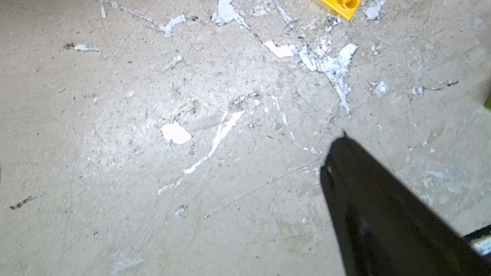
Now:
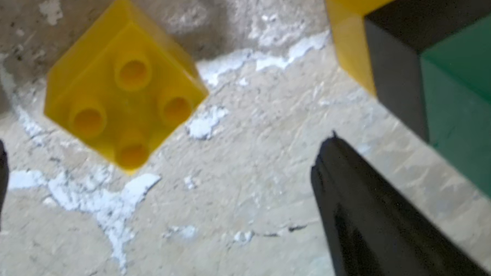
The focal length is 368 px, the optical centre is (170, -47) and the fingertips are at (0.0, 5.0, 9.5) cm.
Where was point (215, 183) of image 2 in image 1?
[390, 50]
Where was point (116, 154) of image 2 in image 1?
[343, 4]
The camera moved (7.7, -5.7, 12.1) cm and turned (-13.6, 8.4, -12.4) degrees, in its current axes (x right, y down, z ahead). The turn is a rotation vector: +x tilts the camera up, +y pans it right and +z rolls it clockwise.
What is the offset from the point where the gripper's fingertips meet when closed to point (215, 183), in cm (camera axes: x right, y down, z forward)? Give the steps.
Same point in image 1: (390, 50)
Lens distortion: small
Corrected for the turn = (390, 50) rotated by (13.6, -8.4, 12.4) degrees = (301, -8)
Shift in y = -8 - 183 = -191 px
Pixels from centre = -8 - (-47) = 39 px
Depth = (focal length · move down - pixels from centre · move ahead) / shift = (368 · (-5.7) - 39 · 12.1) / (-191) = (-2097.6 - 471.9) / (-191) = -2569.5 / (-191) = 13.5 cm
Right of the camera ≈ 1.7 cm
Down from the camera ≈ 7.9 cm
From the fingertips = (right, down, depth) - fingertips = (1.7, 7.9, 13.5) - (0.0, 5.0, 9.5) = (1.7, 2.9, 4.0) cm
Between the fingers? no
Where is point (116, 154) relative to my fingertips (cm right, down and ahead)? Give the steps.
Same point in image 1: (343, 4)
Lens distortion: small
Corrected for the turn = (343, 4) rotated by (13.6, -8.4, 12.4) degrees = (275, -56)
Shift in y = -56 - 154 = -210 px
Pixels from centre = -56 - (-47) = -9 px
Depth = (focal length · move down - pixels from centre · move ahead) / shift = (368 · (-5.7) - (-9) · 12.1) / (-210) = (-2097.6 - (-108.9)) / (-210) = -1988.7 / (-210) = 9.5 cm
Right of the camera ≈ -1.4 cm
Down from the camera ≈ 4.9 cm
From the fingertips = (right, down, depth) - fingertips = (-1.4, 4.9, 9.5) - (0.0, 5.0, 9.5) = (-1.4, -0.1, 0.0) cm
Between the fingers? yes
